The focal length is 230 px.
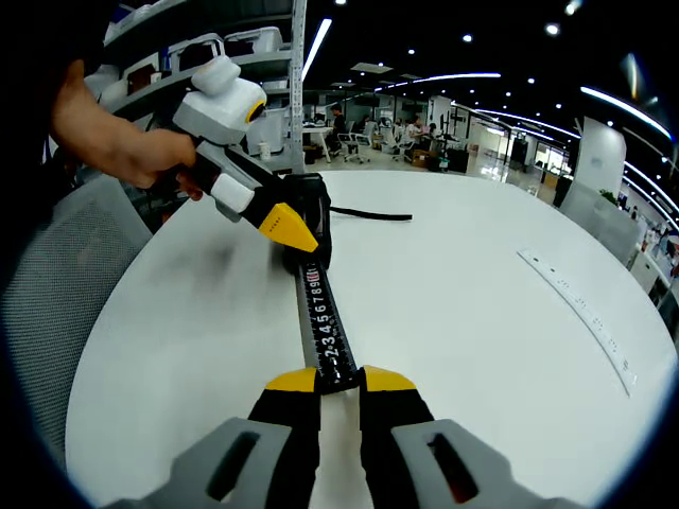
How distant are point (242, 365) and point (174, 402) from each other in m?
0.064

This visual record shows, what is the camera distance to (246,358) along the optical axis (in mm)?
140

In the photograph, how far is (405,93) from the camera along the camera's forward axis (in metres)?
4.729

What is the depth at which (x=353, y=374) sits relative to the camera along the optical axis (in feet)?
0.376

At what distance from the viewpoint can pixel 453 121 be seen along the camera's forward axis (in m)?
4.481

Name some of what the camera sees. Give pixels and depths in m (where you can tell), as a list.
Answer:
- white power strip [581,312]
- black tape measure case [309,207]: 0.192 m

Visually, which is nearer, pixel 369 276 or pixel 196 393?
pixel 196 393

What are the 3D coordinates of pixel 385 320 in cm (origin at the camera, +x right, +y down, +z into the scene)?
(3.4, 4.7, 17.5)

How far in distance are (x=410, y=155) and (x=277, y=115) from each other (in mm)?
4137

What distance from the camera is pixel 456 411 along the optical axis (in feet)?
0.356

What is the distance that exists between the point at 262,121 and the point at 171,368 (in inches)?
47.34

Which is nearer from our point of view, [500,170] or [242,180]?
[242,180]

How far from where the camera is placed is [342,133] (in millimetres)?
4184

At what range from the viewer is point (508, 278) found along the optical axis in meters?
0.219

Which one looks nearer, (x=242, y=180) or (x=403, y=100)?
(x=242, y=180)

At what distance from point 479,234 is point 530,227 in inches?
8.07

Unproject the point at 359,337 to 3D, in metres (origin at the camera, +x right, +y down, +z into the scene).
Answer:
(0.012, 0.056, 0.162)

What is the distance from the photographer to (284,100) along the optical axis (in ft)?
5.876
